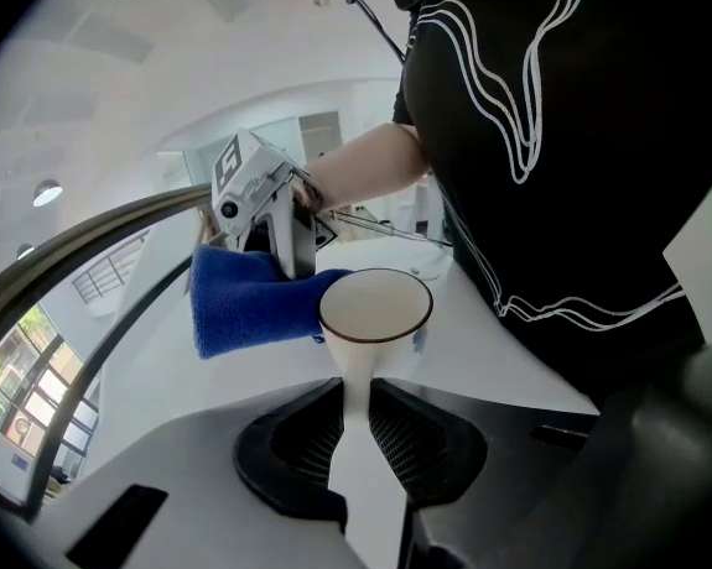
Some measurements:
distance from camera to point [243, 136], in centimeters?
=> ~13.2 cm
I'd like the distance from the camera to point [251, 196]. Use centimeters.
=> ~14.4 cm
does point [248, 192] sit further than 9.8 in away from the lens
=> no
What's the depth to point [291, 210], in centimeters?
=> ~12.9 cm
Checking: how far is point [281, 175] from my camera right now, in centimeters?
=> ~14.4 cm
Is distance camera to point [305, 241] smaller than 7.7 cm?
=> no
